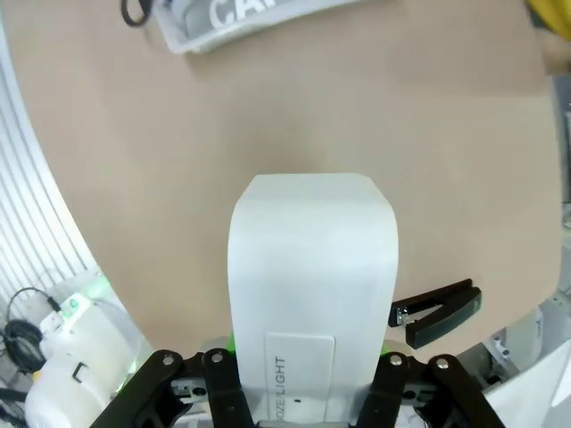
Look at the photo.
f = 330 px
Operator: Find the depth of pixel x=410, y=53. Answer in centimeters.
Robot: Around 26.5 centimeters.
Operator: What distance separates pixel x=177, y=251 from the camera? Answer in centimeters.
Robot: Around 33.3 centimeters.
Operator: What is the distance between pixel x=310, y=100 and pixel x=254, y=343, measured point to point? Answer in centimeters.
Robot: Around 24.8 centimeters.
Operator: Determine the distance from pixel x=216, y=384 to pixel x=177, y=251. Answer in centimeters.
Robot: Around 26.4 centimeters.
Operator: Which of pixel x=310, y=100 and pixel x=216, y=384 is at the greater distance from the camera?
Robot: Pixel x=310, y=100.
